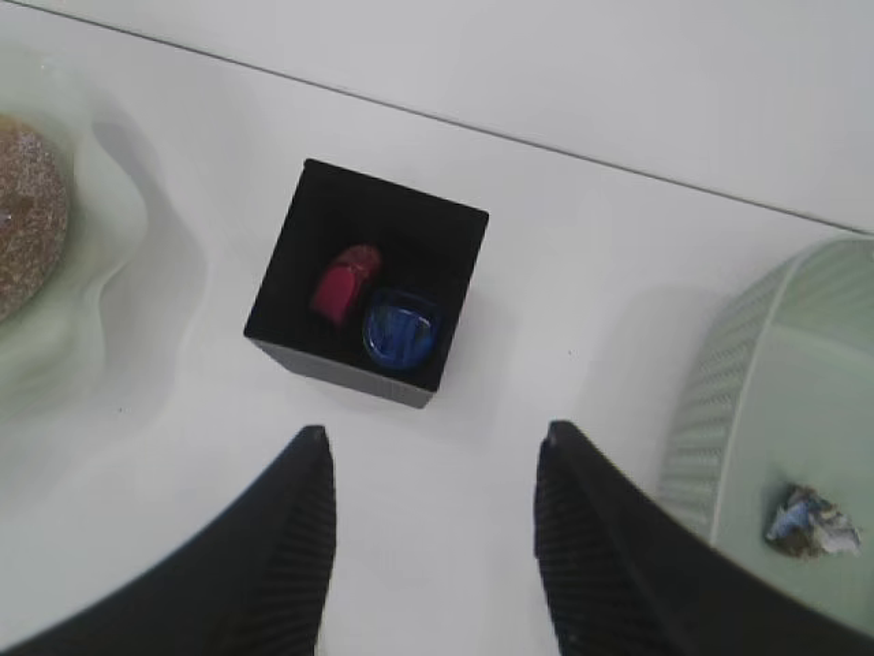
Question: If this photo were printed on thin paper and viewed from the printed side, on which side would the pen holder at [294, 226] be: right or left?
Answer: left

Question: Would tapping the pen holder at [294, 226] from the left move it closer to the middle of the image?
Answer: yes

